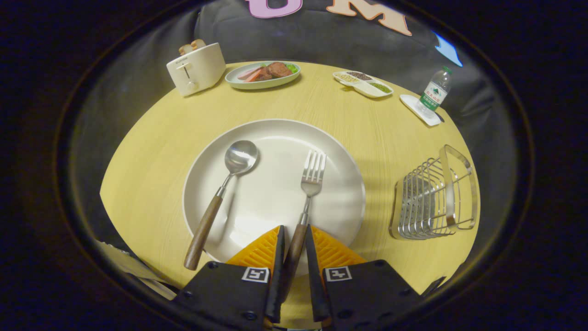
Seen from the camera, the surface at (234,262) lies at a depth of 3.0 inches.
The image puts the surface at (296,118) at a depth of 10.7 inches.
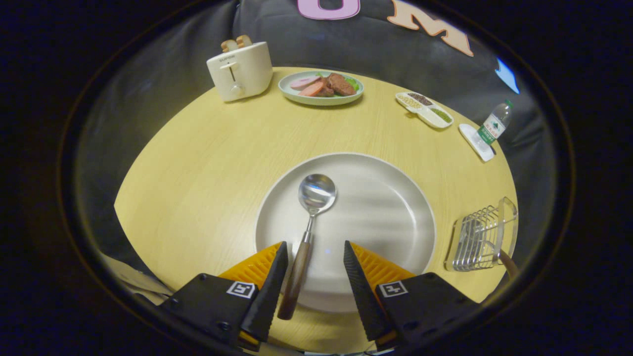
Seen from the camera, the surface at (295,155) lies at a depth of 10.0 inches.
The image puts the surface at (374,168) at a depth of 8.7 inches.
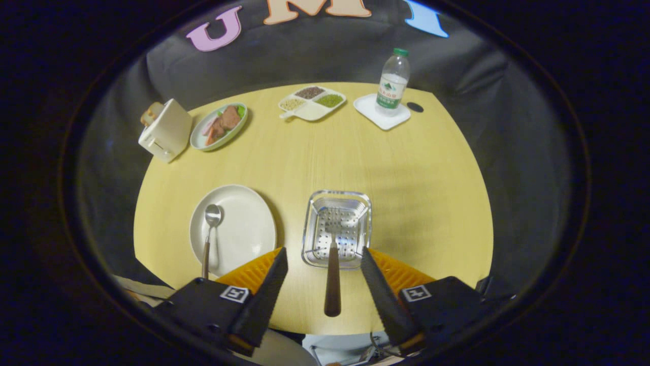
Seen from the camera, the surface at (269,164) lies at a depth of 13.8 inches.
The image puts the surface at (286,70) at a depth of 17.8 inches.
